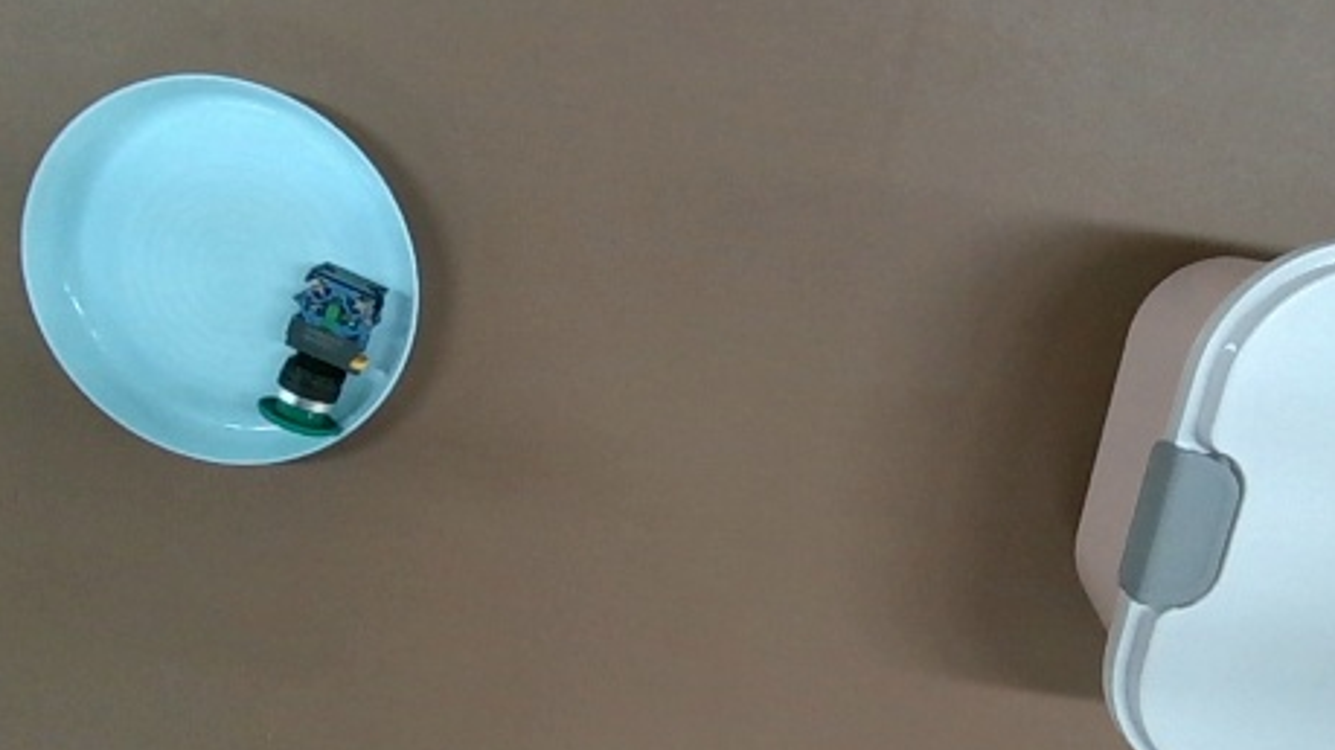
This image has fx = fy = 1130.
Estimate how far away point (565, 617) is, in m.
0.606
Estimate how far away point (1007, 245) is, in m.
0.550
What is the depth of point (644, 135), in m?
0.529
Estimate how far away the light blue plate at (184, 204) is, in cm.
51.6
